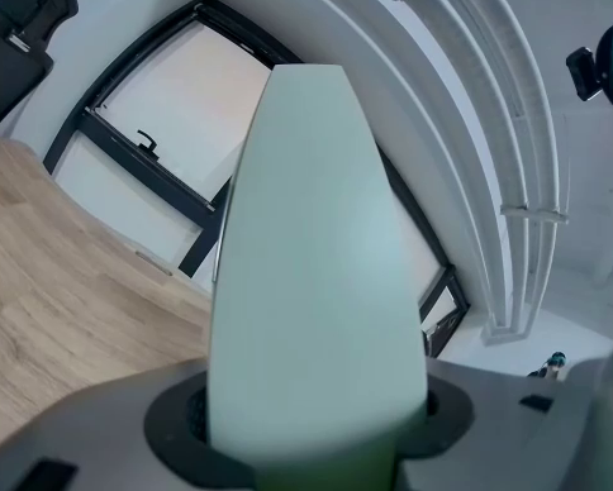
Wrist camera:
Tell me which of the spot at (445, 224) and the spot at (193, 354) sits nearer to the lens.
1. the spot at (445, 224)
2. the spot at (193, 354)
2
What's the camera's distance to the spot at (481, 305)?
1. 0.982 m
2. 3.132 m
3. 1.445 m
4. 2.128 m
3
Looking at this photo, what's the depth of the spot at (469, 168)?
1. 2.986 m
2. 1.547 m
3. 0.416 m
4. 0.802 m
4
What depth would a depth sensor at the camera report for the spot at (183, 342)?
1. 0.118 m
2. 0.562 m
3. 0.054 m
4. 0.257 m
4
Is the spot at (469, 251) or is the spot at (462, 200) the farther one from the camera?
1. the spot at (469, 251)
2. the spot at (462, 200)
1
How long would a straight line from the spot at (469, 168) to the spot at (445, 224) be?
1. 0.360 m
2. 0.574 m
1
